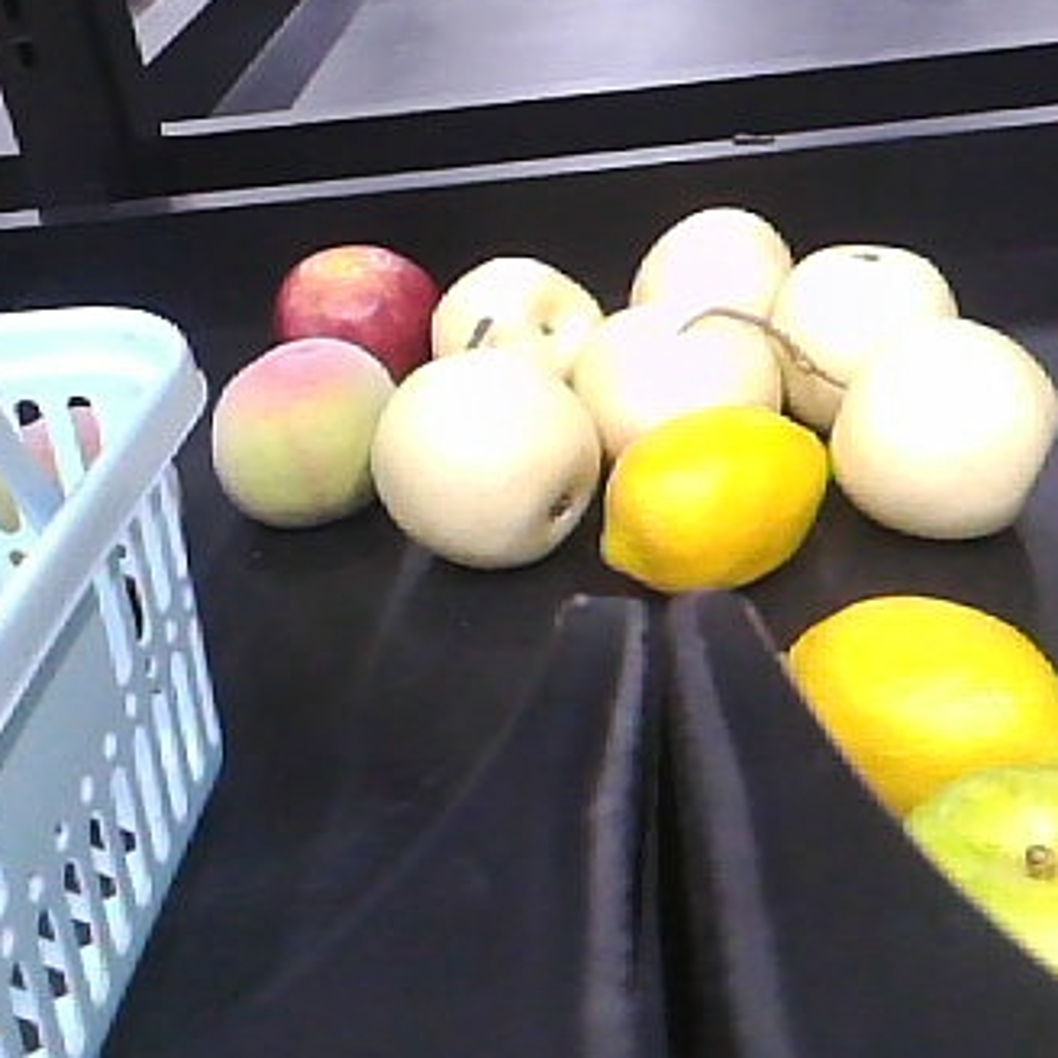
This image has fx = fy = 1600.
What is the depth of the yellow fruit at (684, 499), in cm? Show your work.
Real span ≈ 7.9 cm
Edge pixels: (604, 499), (820, 499)
Span in the image = 820 - 604 = 216 px
Depth = focal length * real span / span in the image = 1600 * 7.9 / 216 = 58.5 cm
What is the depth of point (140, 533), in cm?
44.1
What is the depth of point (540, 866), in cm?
8.0
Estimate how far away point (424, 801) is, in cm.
50.8
